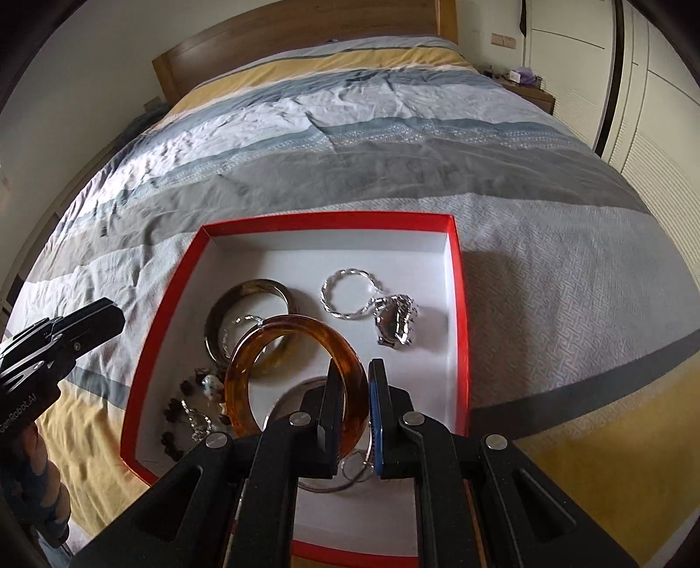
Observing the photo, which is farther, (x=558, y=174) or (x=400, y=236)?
(x=558, y=174)

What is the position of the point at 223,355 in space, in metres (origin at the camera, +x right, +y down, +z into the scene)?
(-0.095, 0.041, 0.174)

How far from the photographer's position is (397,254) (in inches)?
7.76

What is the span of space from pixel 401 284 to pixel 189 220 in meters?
0.272

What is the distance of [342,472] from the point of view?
0.415 feet

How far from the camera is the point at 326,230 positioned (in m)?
0.193

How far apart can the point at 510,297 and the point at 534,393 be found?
6.8 centimetres

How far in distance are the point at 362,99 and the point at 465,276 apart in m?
0.509

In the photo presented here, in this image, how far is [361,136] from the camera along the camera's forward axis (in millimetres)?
338

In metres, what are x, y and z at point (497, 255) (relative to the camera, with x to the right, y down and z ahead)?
(0.108, -0.032, 0.185)

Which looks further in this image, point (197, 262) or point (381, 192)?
point (381, 192)

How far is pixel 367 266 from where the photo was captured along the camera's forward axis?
196 millimetres

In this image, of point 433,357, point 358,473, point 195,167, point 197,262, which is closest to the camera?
point 358,473

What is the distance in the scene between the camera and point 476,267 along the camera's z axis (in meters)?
0.182

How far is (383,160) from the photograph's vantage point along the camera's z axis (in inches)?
11.10

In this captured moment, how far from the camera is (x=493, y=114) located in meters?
0.382
